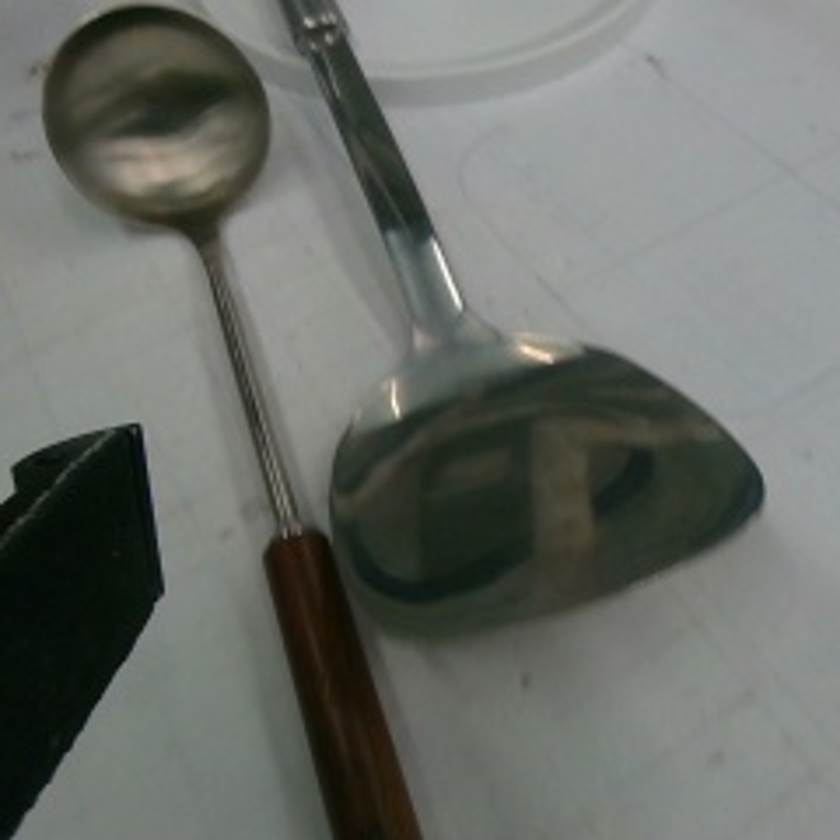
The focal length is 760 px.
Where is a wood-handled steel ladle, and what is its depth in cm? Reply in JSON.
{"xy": [152, 96], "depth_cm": 24.3}
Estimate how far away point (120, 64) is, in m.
0.237
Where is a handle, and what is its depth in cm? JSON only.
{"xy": [365, 792], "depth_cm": 15.3}
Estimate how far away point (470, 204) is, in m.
0.263
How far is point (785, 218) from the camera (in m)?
0.251
